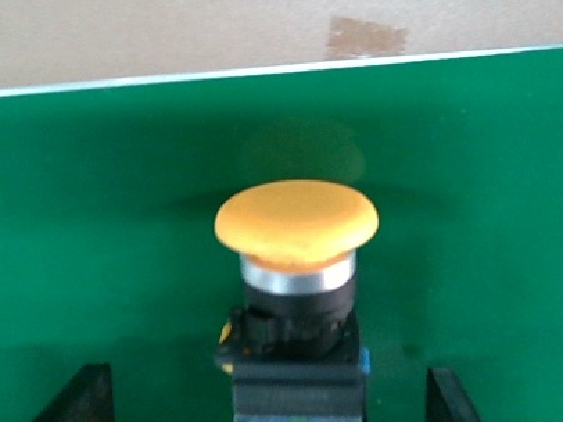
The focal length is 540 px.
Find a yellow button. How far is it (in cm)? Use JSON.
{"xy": [293, 225], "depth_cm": 12.9}
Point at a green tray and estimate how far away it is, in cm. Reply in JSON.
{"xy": [558, 256], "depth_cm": 14.8}
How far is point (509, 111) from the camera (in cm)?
14.0
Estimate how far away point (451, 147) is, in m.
0.142
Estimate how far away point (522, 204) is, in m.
0.145
